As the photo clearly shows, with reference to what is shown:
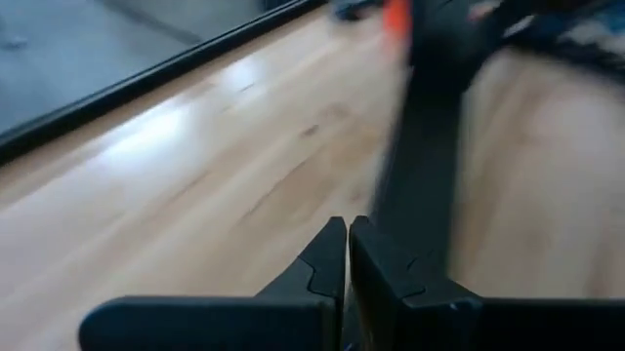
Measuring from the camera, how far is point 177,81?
0.412 m

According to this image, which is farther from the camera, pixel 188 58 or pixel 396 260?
pixel 188 58

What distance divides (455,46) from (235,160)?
21.9cm

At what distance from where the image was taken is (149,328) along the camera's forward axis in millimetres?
35

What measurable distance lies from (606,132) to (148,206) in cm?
51.5

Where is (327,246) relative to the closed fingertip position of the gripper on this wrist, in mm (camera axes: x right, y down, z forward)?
(-7, -2, -28)

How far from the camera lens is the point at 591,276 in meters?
0.252

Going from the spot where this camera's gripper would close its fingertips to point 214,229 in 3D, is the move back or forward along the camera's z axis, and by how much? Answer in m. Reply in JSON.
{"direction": "forward", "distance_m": 0.158}

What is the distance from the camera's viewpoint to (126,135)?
34.1cm

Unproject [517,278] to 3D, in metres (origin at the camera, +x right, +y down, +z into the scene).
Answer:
(0.160, 0.079, 0.249)

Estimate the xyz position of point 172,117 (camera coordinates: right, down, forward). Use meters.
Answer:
(-0.164, -0.070, 0.363)

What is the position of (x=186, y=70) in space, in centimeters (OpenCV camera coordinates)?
(-17.3, -14.6, 42.5)

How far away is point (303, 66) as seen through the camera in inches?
17.68

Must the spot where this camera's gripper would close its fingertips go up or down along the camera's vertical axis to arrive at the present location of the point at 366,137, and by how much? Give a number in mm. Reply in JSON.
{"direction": "up", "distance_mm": 64}

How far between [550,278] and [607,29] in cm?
49.9

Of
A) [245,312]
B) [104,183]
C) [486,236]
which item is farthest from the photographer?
[104,183]

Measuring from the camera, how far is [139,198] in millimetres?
286

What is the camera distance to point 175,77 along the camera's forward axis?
41.5cm

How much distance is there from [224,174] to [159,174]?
6.2 cm

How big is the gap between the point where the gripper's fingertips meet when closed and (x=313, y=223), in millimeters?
168

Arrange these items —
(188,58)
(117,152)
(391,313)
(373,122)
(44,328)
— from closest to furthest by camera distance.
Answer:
1. (391,313)
2. (44,328)
3. (117,152)
4. (373,122)
5. (188,58)

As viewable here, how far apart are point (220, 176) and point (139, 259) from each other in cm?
10.0

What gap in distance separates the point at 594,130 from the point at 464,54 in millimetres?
273

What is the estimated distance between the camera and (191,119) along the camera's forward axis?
36.3cm

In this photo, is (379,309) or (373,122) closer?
(379,309)

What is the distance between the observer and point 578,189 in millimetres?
314
